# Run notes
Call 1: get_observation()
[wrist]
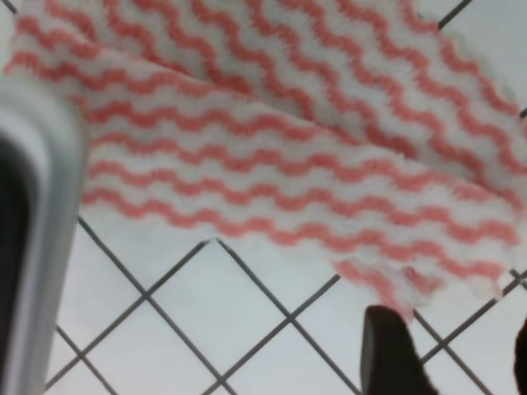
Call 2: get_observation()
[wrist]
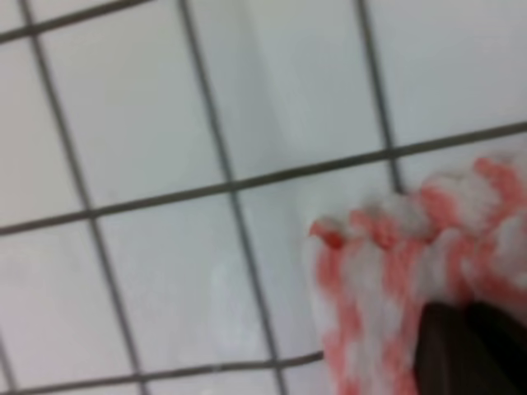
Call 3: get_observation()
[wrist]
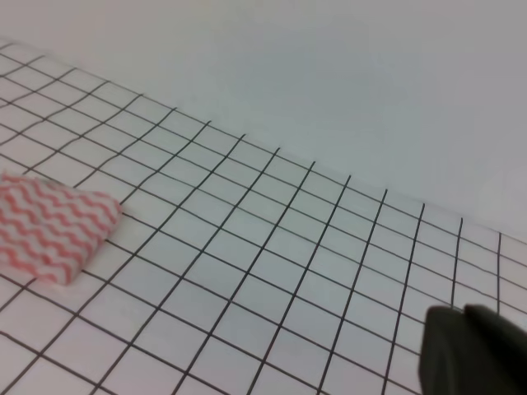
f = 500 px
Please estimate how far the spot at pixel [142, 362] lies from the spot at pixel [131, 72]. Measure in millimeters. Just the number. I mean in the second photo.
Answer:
80
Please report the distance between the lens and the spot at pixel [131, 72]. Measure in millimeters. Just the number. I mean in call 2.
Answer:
121
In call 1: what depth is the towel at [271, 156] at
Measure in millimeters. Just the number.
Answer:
199
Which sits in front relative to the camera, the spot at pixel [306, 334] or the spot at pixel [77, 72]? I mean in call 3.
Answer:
spot at pixel [306, 334]
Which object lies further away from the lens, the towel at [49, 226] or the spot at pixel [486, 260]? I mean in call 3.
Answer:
spot at pixel [486, 260]
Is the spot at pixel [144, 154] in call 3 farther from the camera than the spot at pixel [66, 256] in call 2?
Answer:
yes
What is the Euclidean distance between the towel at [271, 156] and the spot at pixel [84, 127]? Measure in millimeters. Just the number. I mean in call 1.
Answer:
79
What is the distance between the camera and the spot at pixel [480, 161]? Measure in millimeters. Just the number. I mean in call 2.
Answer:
124
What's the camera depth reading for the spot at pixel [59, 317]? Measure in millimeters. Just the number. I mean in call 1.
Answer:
219
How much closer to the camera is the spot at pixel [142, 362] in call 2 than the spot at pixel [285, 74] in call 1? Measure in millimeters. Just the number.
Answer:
57
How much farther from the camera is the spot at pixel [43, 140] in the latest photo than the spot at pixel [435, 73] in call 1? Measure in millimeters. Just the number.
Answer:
311
